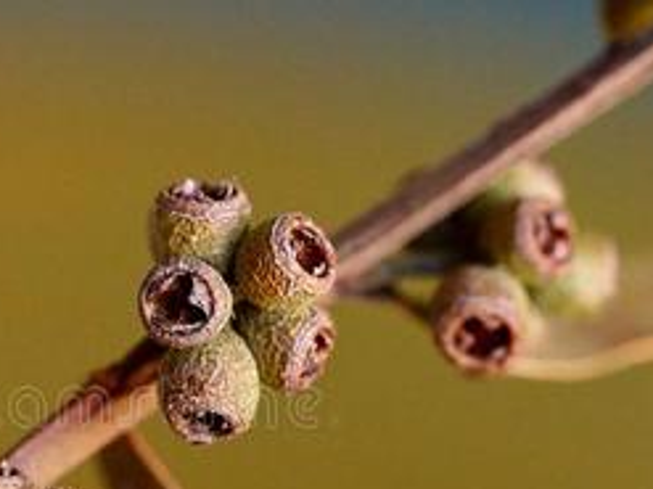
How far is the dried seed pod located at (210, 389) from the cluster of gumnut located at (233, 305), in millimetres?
Roughly 7 millimeters

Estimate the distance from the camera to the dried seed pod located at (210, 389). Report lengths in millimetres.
Roughly 169 millimeters

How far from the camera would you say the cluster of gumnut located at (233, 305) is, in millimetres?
Roughly 174 millimeters

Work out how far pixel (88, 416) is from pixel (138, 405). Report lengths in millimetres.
Roughly 3 millimeters

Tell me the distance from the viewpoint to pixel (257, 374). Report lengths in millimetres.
Roughly 173 millimeters

